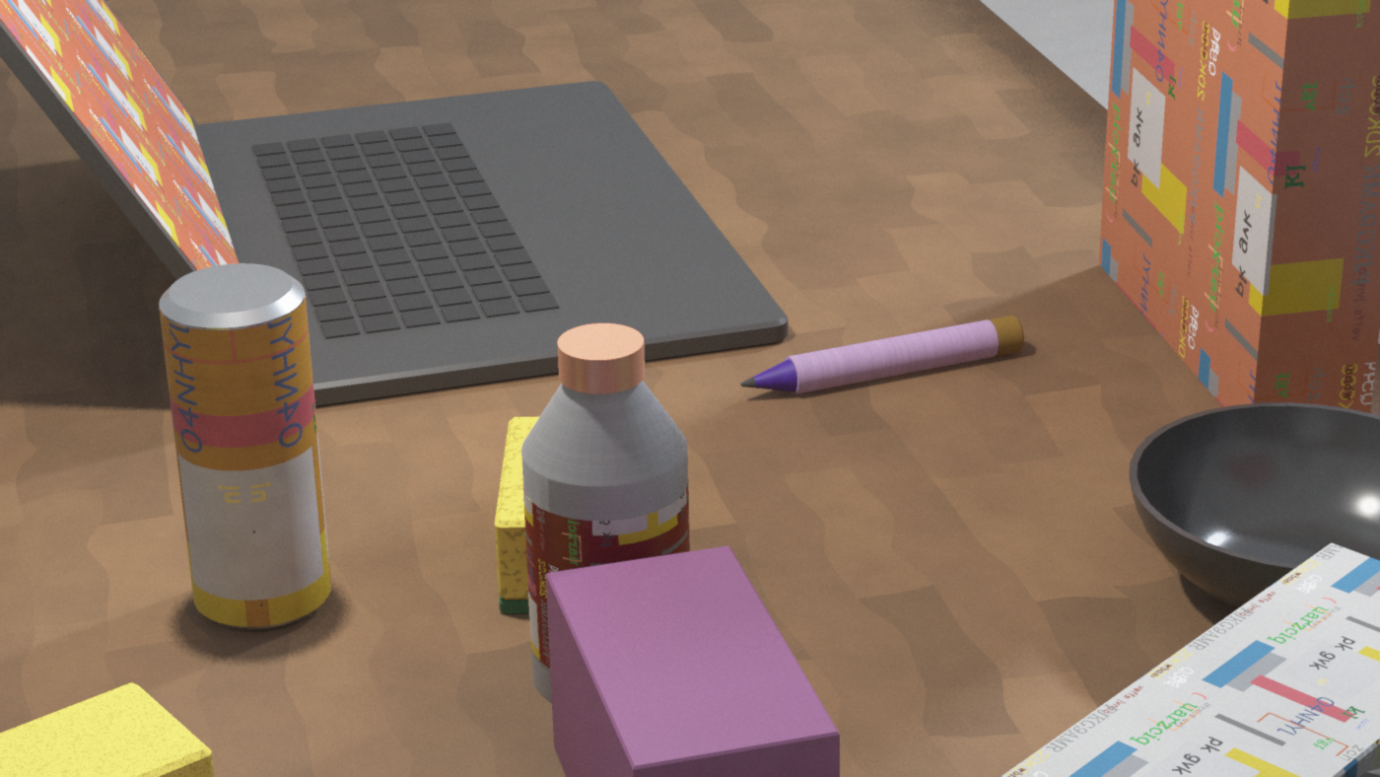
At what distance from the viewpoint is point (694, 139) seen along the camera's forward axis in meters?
1.454

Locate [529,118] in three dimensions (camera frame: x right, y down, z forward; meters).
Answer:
(-0.090, -0.152, 1.454)

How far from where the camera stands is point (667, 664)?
827mm

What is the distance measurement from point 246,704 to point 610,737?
19.4 cm

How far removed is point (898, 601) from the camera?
0.998 meters

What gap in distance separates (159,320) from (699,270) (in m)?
0.262

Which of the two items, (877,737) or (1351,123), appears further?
(1351,123)

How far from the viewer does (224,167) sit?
1394 mm

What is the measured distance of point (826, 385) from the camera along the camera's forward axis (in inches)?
45.63

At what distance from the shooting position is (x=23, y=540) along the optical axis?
3.453ft

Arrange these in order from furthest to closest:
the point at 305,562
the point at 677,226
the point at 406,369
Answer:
the point at 677,226
the point at 406,369
the point at 305,562

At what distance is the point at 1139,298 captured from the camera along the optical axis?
1232 mm

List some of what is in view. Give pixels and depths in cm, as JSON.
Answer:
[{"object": "box", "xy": [678, 674], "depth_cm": 82.1}, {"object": "laptop", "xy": [405, 214], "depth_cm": 132.7}]

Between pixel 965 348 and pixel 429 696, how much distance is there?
0.348 m

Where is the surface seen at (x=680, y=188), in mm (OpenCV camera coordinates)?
(-5, -105, 1355)

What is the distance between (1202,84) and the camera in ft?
3.697

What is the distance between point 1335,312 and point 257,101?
695 mm

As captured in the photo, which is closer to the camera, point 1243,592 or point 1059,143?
point 1243,592
